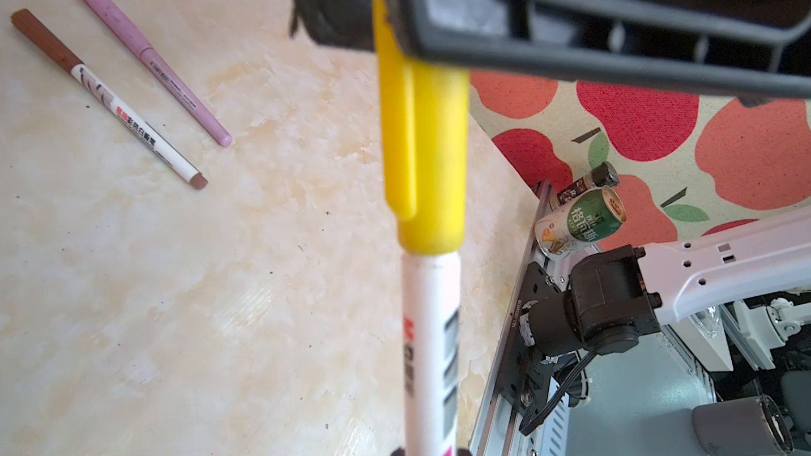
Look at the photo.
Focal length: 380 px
In a horizontally flipped copy of this photo, is the lilac pen at (102, 5) to the right or left of the yellow pen at (419, 156)? -> right
Rebuilding this photo as paper cutout layers, should the lilac pen at (102, 5) be placed in front of the yellow pen at (419, 156)? -> no
Which side of centre, right or left, is the only one the lilac pen at (102, 5) is present in? -> left
